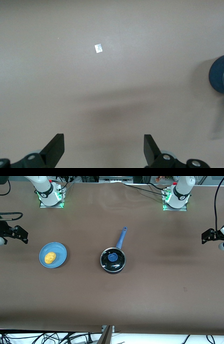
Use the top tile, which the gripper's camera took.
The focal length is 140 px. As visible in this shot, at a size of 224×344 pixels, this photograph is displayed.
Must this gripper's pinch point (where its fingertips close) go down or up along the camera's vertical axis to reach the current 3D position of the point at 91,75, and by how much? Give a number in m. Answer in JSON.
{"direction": "up", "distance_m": 0.104}

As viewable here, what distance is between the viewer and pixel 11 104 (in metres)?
0.578

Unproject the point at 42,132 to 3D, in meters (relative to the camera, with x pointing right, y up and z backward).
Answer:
(-0.310, -0.206, -0.594)

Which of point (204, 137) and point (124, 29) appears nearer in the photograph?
point (124, 29)

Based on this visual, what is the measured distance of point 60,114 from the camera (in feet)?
1.899

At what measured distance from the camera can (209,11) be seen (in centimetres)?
49.9

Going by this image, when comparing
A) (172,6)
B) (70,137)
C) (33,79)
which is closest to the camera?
(172,6)

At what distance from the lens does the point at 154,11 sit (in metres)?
0.505

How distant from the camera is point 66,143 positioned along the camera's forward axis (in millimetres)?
599

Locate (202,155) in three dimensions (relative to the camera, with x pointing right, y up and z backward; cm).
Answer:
(39.0, -30.5, -58.9)

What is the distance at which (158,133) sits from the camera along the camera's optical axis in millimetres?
579

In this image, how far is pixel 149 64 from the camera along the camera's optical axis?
1.757ft

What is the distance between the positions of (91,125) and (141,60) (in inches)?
13.37

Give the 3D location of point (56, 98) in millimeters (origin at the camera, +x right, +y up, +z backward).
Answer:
(-236, -55, -568)

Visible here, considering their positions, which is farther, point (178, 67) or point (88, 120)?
point (88, 120)

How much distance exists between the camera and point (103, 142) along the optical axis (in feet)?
1.946

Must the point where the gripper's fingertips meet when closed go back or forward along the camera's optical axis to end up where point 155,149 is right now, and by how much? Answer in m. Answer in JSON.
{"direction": "back", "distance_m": 0.049}

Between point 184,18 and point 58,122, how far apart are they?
655mm

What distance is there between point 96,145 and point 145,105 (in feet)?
0.911

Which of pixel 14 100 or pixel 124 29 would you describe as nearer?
pixel 124 29

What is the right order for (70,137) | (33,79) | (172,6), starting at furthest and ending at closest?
(70,137) > (33,79) > (172,6)

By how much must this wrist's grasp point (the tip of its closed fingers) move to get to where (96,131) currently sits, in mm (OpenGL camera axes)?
(-63, -135, -422)

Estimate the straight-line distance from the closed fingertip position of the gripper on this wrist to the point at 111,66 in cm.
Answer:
40.1

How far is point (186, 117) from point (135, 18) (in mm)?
453

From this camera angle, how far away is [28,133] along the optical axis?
597 mm

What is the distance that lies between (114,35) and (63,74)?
0.253 m

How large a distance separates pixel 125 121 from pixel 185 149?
294mm
